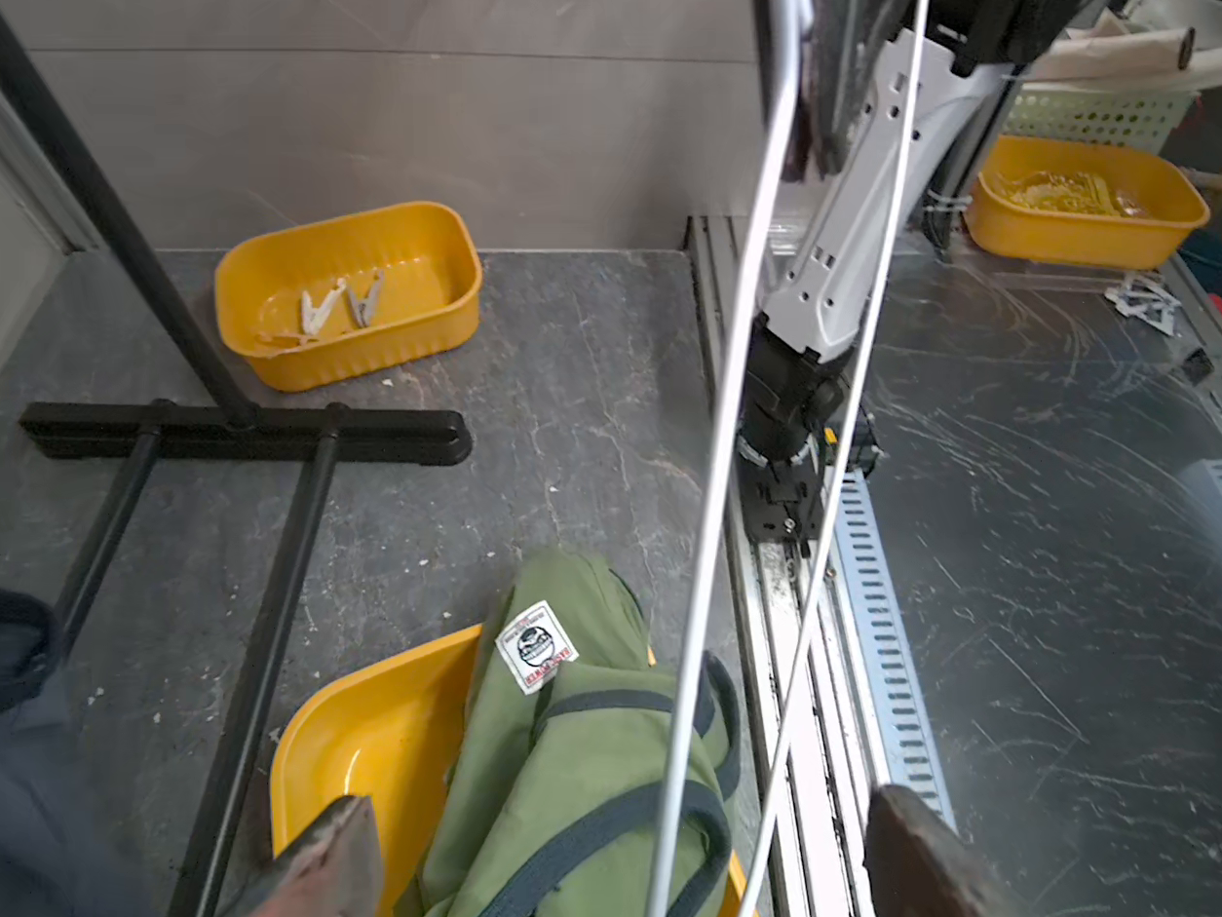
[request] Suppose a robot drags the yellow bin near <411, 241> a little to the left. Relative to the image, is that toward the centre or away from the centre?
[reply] away from the centre
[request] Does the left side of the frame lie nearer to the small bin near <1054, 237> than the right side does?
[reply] no
